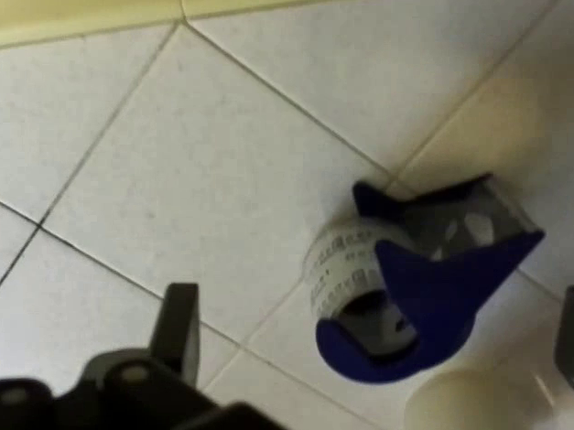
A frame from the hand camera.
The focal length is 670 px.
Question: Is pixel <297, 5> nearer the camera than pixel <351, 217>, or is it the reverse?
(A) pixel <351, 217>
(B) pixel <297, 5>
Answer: (B) pixel <297, 5>

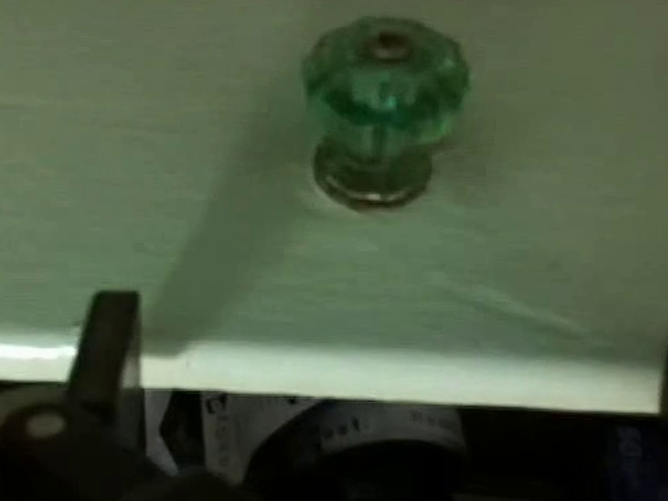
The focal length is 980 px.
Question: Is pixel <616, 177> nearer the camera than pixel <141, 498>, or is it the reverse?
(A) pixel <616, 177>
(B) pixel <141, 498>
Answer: (B) pixel <141, 498>

